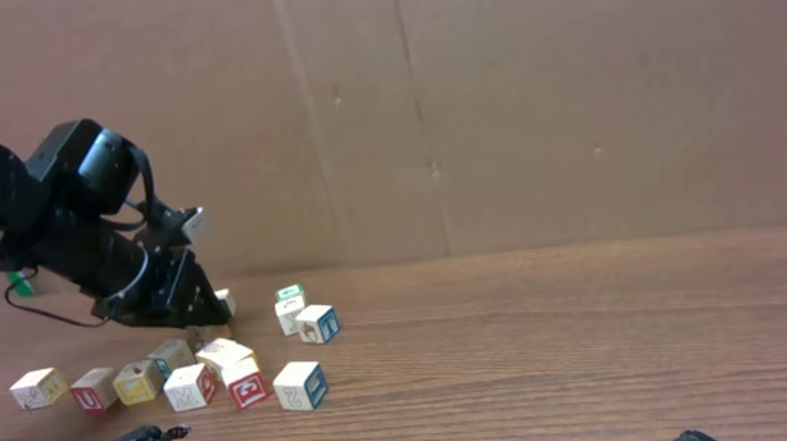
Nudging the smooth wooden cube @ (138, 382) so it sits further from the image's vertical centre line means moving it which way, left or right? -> left
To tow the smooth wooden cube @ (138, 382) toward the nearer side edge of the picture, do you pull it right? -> no
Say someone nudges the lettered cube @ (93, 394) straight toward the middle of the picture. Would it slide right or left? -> right
